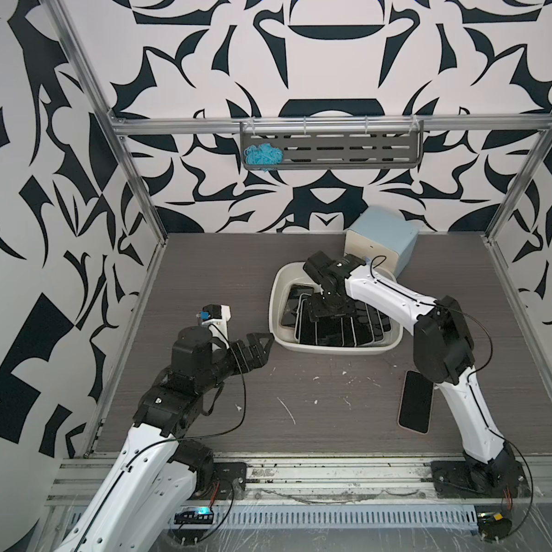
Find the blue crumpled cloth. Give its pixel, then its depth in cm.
(264, 156), 92.2 cm
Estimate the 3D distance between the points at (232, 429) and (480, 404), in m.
0.436
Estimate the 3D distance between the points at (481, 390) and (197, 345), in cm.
50.6
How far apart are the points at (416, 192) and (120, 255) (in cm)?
93.7
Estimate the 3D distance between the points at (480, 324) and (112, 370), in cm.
93.9
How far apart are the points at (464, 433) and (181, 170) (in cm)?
100.1
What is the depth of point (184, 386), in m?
0.575
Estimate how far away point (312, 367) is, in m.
0.923
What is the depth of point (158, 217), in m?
1.202
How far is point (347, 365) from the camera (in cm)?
92.5
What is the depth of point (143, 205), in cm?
113.0
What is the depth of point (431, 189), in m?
1.133
